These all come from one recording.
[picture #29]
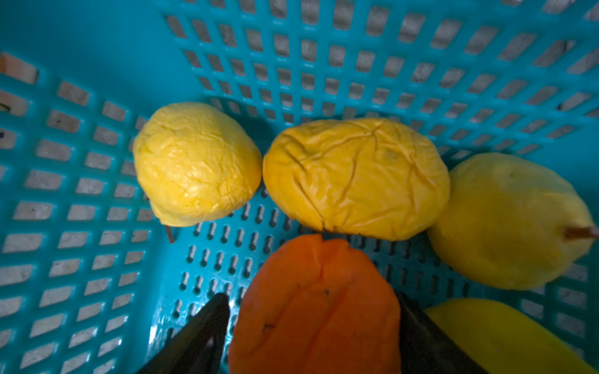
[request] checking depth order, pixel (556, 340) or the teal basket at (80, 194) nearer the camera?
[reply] pixel (556, 340)
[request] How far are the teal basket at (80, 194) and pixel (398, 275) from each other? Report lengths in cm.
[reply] 15.5 cm
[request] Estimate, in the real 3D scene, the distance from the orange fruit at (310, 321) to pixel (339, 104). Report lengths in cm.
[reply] 8.3 cm
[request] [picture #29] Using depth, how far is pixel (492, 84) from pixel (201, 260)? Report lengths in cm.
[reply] 15.8 cm
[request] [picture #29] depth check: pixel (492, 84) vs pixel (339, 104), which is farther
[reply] pixel (339, 104)
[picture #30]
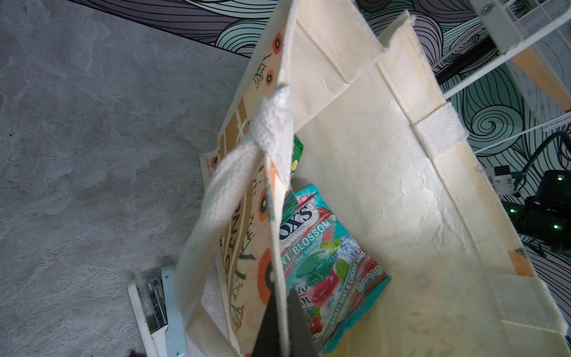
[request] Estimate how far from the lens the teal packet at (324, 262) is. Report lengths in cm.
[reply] 25.5 cm
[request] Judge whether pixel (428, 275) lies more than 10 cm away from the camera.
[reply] yes
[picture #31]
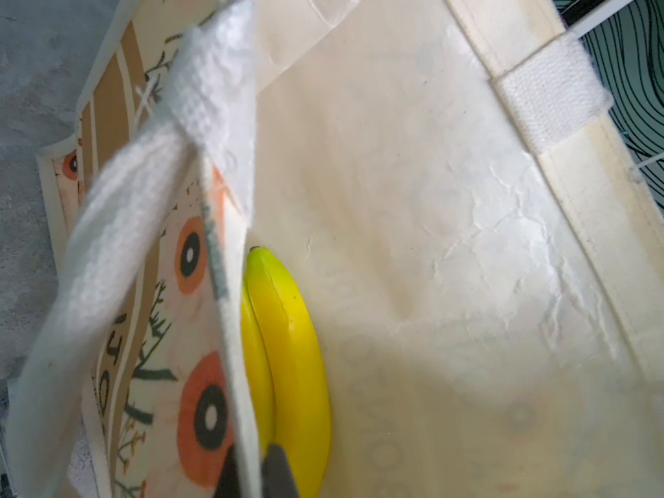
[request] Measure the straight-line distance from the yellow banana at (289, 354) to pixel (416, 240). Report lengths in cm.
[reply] 11.0 cm
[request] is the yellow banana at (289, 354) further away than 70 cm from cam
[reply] no
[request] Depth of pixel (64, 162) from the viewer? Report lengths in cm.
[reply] 31.0 cm
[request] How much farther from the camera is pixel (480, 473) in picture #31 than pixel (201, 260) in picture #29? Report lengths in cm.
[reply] 15.5 cm
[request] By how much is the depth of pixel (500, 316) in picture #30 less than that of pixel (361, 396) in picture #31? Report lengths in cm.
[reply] 12.4 cm
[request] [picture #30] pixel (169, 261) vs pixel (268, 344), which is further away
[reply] pixel (169, 261)
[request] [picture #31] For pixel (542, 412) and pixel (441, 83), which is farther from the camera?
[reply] pixel (542, 412)
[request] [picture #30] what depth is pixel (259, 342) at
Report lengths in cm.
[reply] 6.4 cm
